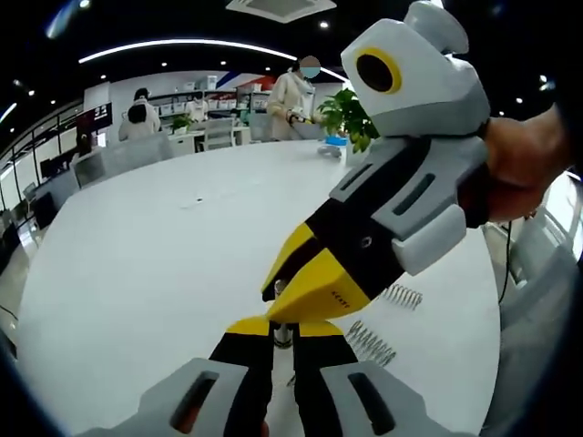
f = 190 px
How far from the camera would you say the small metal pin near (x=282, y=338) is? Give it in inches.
4.1 in.
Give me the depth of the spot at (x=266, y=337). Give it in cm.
7.7 cm.
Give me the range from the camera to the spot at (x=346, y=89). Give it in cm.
64.7 cm.
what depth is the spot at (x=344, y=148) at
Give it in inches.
45.9 in.
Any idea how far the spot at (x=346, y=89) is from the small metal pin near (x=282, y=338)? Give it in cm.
89.3 cm.
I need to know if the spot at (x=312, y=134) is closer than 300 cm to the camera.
Yes.
